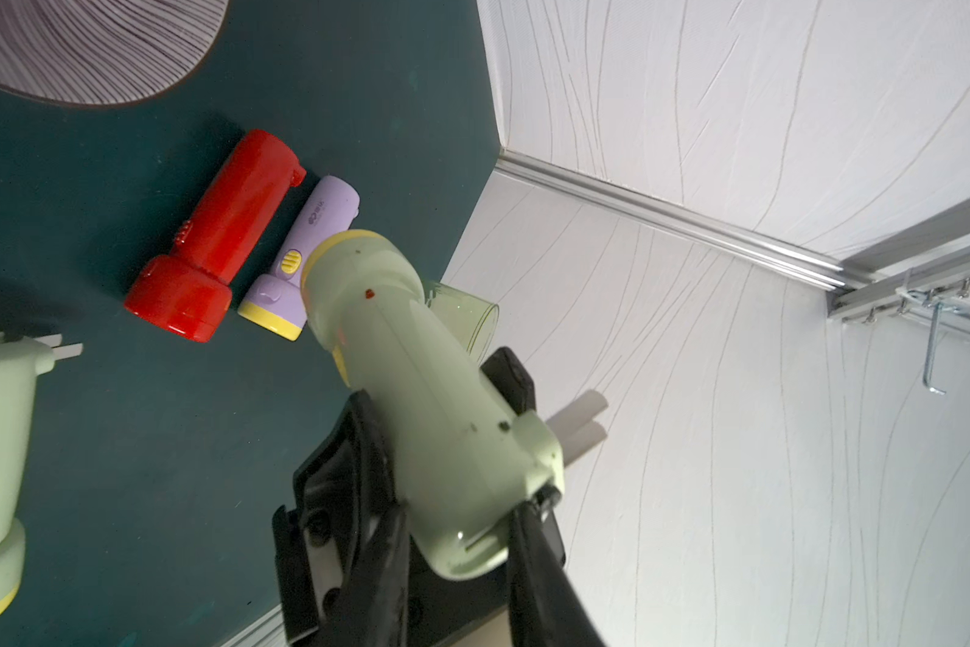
Query: Does the end effector need a leftward or rightward shift to align with the lavender flashlight at (271, 307)?
Result: left
Query: How far forward must the end effector still travel before its fingertips draw level with the lavender flashlight at (271, 307)? Answer in cm. Just the number.
Result: 18.8
